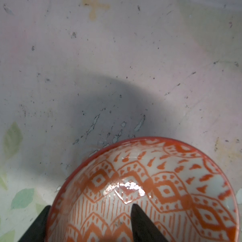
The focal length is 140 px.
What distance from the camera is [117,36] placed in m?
0.127

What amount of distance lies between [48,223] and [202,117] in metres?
0.155

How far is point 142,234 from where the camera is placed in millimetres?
72

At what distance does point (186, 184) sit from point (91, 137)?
0.080 meters

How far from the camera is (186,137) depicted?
0.150 meters

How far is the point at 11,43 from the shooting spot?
0.103m

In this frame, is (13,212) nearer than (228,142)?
Yes

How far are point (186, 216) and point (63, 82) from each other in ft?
0.447

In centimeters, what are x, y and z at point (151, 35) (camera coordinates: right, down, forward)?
(2.5, -7.2, 13.5)

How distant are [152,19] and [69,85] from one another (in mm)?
93

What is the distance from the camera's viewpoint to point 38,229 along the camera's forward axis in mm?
60

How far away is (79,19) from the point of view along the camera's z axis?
0.386ft

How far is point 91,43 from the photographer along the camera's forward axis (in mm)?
121

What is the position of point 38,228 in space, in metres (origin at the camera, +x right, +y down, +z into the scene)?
(-0.043, 0.053, 0.061)

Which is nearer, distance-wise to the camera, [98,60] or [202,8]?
[98,60]

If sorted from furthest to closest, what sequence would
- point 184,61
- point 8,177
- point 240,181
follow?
point 240,181 → point 184,61 → point 8,177

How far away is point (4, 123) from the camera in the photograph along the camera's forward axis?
0.103 meters

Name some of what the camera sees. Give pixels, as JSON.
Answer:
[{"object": "orange-red patterned bowl", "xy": [164, 184]}]
